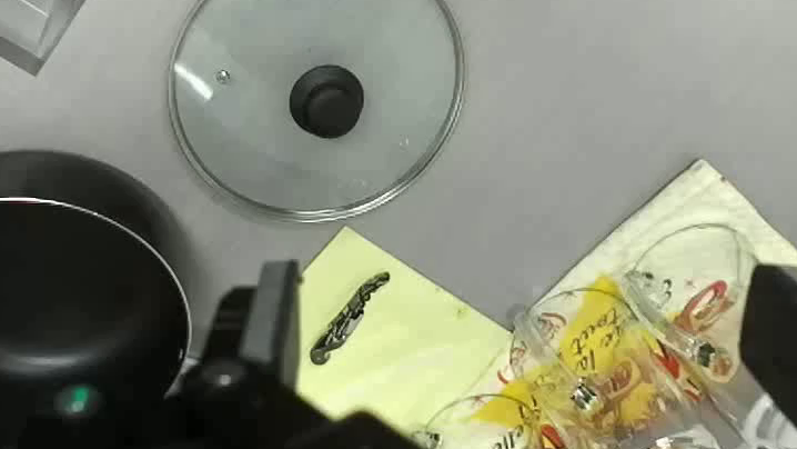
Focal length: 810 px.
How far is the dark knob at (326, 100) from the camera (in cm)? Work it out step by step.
Physical span: about 5.6 cm
Edge pixels: (313, 134), (340, 67)
Apparent span = sqrt((340 - 313)^2 + (134 - 67)^2) = 72 px
Depth = focal length * physical span / apparent span = 810 * 5.6 / 72 = 63.0 cm
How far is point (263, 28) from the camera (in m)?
0.641
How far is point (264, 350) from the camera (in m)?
0.123
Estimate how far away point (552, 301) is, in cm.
82.5
